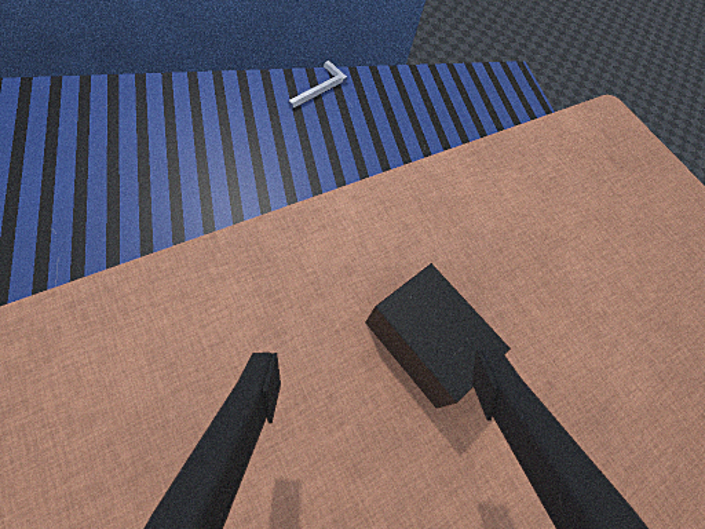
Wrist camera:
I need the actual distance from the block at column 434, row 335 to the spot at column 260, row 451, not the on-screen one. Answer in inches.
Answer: 4.5 in.
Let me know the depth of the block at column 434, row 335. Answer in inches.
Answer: 8.6 in.
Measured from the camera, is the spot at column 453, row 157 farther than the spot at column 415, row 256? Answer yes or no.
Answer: Yes.
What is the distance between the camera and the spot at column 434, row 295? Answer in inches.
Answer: 9.0 in.
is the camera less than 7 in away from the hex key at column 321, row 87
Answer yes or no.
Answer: No.
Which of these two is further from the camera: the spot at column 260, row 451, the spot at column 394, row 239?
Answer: The spot at column 394, row 239.
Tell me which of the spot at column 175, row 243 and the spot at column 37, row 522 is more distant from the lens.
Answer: The spot at column 175, row 243.
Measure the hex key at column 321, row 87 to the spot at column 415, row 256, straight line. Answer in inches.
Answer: 6.5 in.
